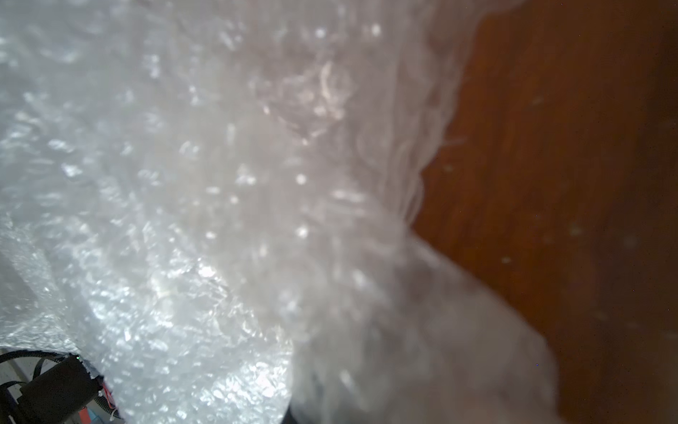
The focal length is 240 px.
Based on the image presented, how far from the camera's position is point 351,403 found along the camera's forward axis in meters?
0.062

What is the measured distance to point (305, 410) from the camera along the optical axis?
60mm

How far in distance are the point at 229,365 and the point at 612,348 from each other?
147 mm

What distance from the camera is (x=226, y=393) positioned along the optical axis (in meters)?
0.131

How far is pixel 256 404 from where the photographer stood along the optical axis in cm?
12.9

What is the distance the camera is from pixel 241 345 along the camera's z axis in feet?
0.388

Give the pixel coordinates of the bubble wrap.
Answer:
(217, 183)

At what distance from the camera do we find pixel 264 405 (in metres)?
0.128

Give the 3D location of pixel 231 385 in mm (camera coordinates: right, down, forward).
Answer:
(-59, 88, 129)

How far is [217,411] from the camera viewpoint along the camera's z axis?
0.445ft

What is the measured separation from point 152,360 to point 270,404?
0.071m

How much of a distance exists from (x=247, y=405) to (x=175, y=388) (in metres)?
0.045

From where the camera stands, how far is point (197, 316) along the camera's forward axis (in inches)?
4.47

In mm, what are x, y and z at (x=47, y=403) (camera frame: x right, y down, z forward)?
(-374, 230, 294)
